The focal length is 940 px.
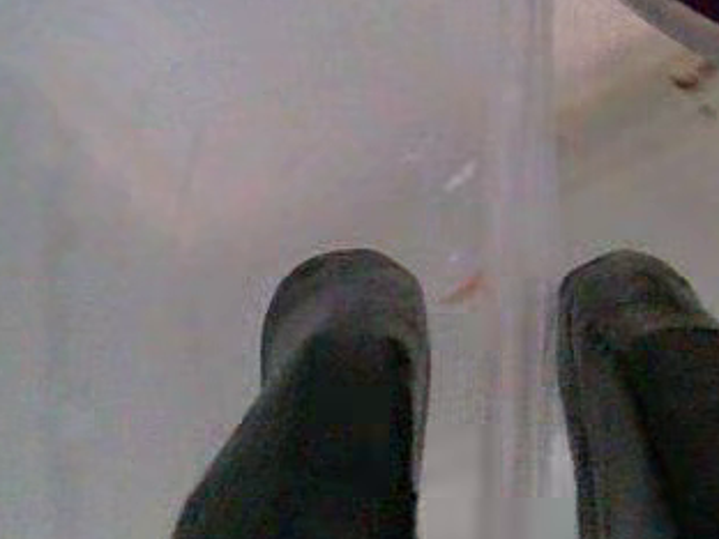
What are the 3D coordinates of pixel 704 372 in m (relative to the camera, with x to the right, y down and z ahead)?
(0.026, 0.008, 0.069)

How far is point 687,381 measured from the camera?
0.222ft

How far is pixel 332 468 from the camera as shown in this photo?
0.064 meters

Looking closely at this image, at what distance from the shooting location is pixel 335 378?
7.1 cm

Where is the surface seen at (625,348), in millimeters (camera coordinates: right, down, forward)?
(22, 6, 74)

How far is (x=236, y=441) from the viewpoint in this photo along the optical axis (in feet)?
0.226

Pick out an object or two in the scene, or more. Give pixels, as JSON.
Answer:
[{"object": "clear plastic drawer", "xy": [35, 148]}]

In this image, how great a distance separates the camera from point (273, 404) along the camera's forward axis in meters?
0.070

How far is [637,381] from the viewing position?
70mm

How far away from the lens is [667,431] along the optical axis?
64 mm

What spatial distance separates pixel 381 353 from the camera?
75 millimetres
